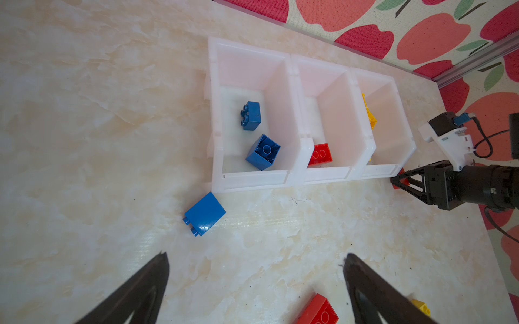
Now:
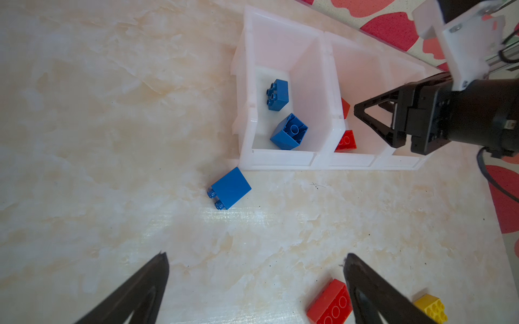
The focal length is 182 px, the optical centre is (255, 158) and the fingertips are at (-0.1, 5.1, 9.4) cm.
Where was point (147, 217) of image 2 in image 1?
[122, 250]
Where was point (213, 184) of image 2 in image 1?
[187, 211]
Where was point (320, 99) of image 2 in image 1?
[289, 119]
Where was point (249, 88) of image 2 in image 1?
[214, 117]
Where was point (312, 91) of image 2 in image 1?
[282, 111]
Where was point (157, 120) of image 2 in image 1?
[131, 151]
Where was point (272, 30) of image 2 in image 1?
[238, 57]
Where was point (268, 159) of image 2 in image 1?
[241, 181]
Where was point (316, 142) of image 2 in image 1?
[288, 161]
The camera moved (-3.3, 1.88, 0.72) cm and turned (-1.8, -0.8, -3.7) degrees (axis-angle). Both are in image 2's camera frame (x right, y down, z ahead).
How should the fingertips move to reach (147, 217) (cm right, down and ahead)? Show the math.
Match in image 1: (122, 250)
Lens distortion: small
With the camera's turn undone = (122, 250) rotated by (1.8, 0.8, 3.7) degrees = (122, 234)
Disparity in x = 122 - 147 = -25 px
Pixels from centre = 122 - 255 = -133 px
Depth = (focal length × move right - pixels from centre × move ahead) / disparity = (182 × (-3.3) - (-133) × 0.72) / (-25) = (-600.6 - (-95.76)) / (-25) = -504.84 / (-25) = 20.2 cm
Right of the camera ≈ -12.0 cm
Down from the camera ≈ 6.2 cm
From the fingertips = (right, down, depth) - fingertips = (-12.0, 6.2, 20.2) - (-0.1, 5.1, 9.4) = (-11.9, 1.1, 10.8) cm
Between the fingers? no
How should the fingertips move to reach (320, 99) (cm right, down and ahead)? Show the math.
Match in image 1: (289, 119)
Lens distortion: small
With the camera's turn undone = (289, 119) rotated by (1.8, 0.8, 3.7) degrees = (295, 115)
Disparity in x = 295 - 320 = -25 px
Pixels from centre = 295 - 255 = 40 px
Depth = (focal length × move right - pixels from centre × move ahead) / disparity = (182 × (-3.3) - 40 × 0.72) / (-25) = (-600.6 - 28.8) / (-25) = -629.4 / (-25) = 25.2 cm
Right of the camera ≈ 9.0 cm
Down from the camera ≈ -7.7 cm
From the fingertips = (right, down, depth) - fingertips = (9.0, -7.7, 25.2) - (-0.1, 5.1, 9.4) = (9.1, -12.8, 15.8) cm
Between the fingers? no
